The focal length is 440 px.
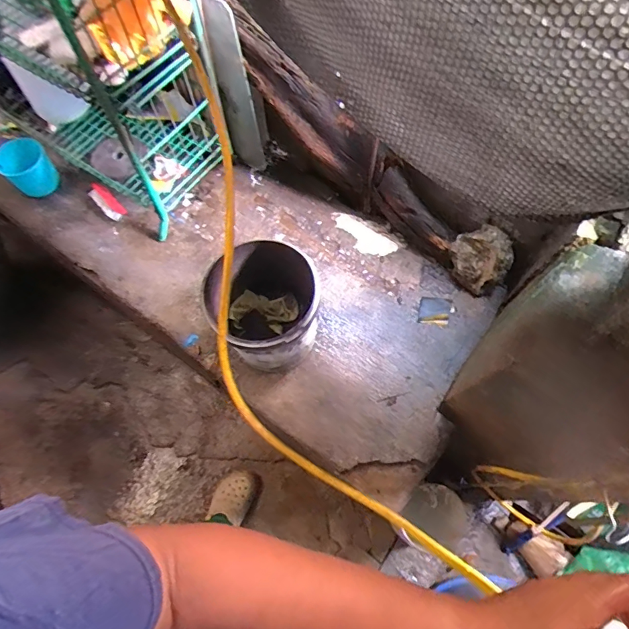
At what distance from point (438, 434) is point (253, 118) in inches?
34.40

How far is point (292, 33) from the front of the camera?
73.3cm

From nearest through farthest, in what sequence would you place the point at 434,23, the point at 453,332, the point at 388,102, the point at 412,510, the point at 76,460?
1. the point at 434,23
2. the point at 388,102
3. the point at 453,332
4. the point at 412,510
5. the point at 76,460

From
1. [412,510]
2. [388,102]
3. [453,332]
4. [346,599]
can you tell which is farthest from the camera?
[412,510]

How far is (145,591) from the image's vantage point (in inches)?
12.41

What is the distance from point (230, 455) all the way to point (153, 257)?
0.699 metres

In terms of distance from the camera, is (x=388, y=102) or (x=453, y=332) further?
(x=453, y=332)

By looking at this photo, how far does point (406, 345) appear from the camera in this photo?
41.24 inches

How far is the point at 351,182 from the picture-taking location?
43.30 inches

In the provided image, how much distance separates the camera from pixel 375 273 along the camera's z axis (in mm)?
1126

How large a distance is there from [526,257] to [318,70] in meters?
0.616

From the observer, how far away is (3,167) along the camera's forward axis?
4.147ft

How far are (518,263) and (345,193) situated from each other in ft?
1.522

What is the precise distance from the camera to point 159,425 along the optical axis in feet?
5.019

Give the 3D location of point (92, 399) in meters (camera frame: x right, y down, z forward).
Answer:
(-0.822, 0.316, 1.633)

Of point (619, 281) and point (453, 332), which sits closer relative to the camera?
point (619, 281)

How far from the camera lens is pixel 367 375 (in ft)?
3.335

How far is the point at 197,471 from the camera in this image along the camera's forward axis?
1494 millimetres

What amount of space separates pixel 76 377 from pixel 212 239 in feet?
2.872

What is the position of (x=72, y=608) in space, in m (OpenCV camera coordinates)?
(-0.143, 0.173, 0.260)

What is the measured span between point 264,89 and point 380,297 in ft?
1.811

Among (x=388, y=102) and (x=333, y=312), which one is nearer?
(x=388, y=102)

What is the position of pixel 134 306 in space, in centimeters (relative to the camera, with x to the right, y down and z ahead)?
(-46.9, -2.0, 115.0)
